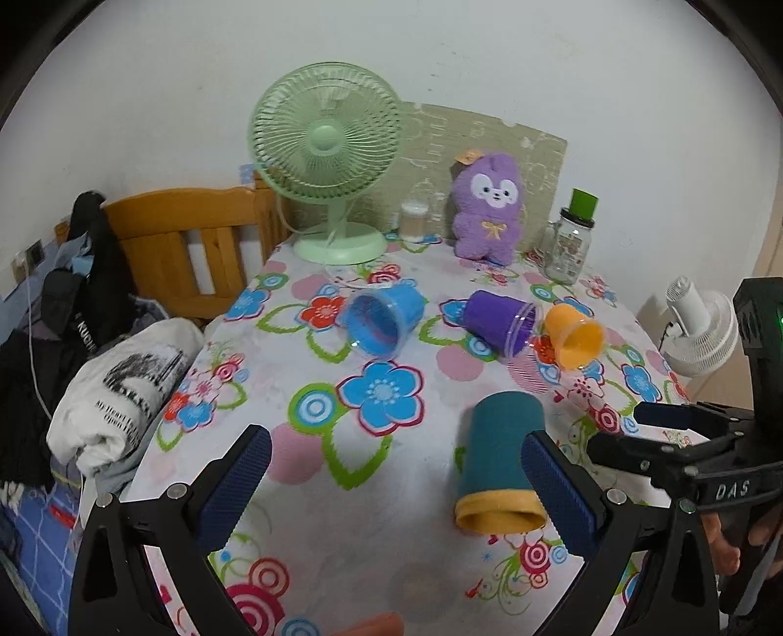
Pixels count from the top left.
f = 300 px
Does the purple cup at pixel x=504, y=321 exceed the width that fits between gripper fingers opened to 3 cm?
yes

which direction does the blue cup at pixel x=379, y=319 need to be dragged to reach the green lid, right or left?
right

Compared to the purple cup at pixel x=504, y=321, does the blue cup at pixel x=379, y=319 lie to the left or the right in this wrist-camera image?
left

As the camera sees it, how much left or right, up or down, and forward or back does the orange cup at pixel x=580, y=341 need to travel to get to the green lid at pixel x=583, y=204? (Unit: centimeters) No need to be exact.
10 to the right, then 25 up, then 8 forward

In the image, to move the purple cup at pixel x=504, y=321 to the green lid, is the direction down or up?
up

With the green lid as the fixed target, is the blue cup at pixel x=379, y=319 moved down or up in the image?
up

